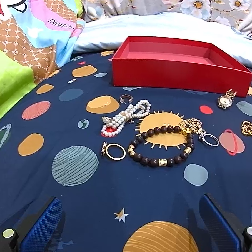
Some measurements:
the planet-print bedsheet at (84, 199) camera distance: 5.0 inches
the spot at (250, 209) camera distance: 4.2 inches
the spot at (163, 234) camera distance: 4.1 inches
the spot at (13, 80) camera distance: 10.6 inches
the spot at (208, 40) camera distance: 20.8 inches
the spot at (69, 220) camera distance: 4.5 inches
